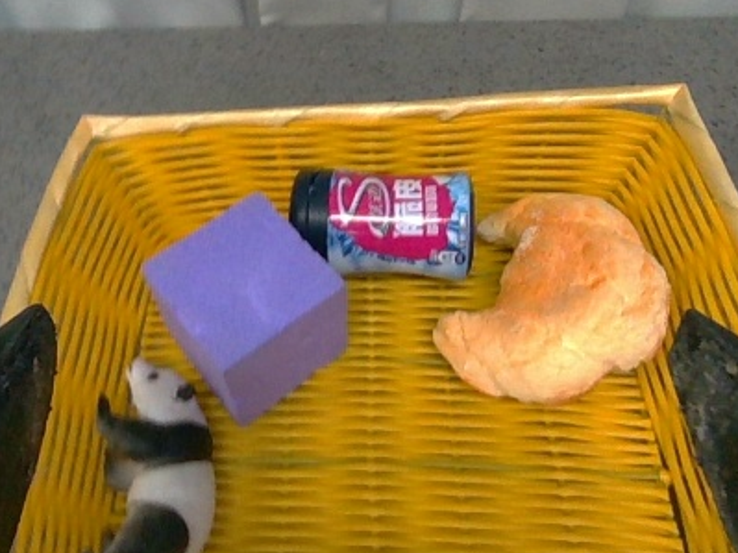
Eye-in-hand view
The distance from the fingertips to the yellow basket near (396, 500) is 0.21 meters.
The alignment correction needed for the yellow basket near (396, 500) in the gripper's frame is 0.03 meters right and 0.18 meters down.
